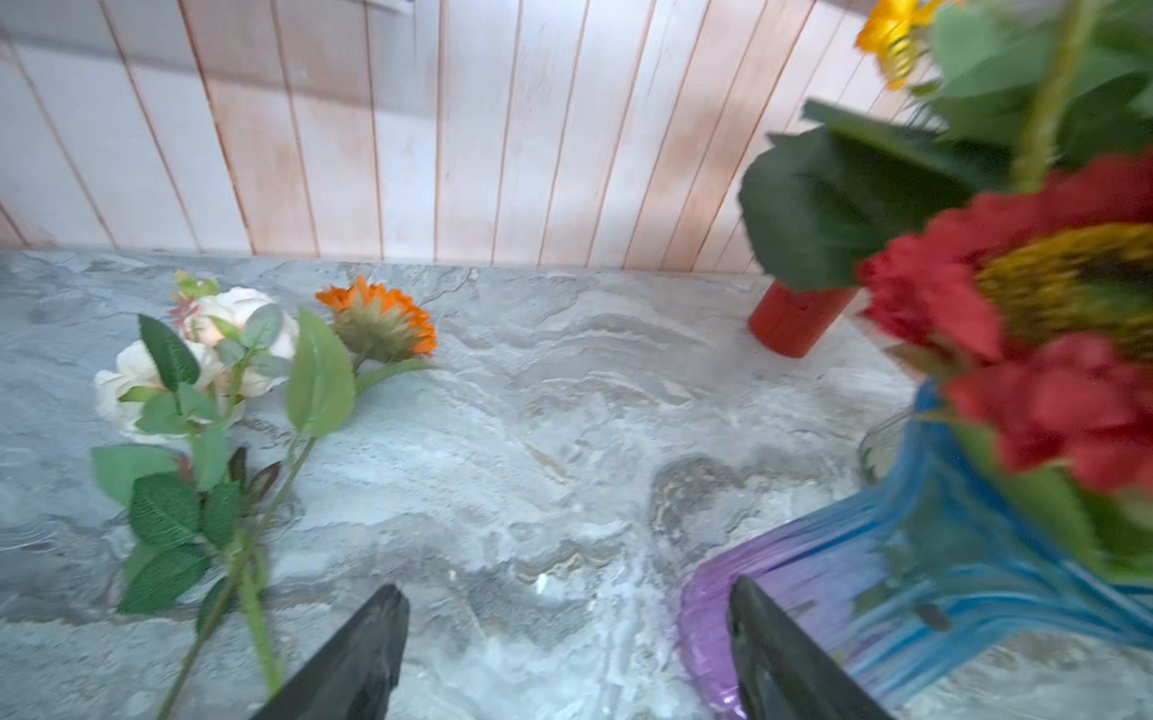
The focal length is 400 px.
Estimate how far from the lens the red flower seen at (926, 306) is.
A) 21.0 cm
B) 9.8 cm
B
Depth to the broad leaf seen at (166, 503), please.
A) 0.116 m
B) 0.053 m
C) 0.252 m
C
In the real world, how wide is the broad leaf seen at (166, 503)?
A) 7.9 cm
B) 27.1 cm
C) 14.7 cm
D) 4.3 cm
D
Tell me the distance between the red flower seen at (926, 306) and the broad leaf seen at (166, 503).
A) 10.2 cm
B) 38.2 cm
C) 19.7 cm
B
